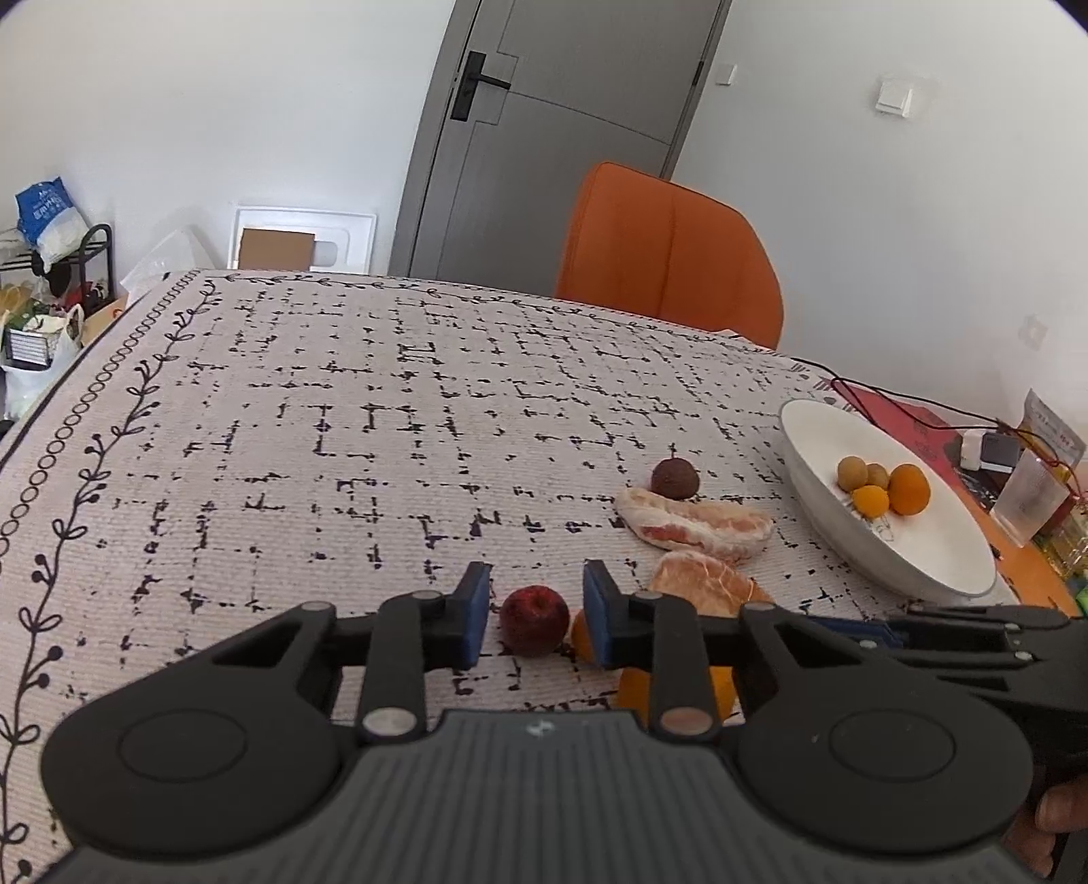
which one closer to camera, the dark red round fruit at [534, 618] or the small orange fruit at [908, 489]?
Closer: the dark red round fruit
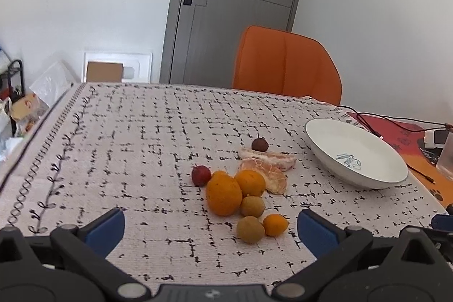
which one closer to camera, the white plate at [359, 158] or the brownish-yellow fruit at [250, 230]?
Closer: the brownish-yellow fruit
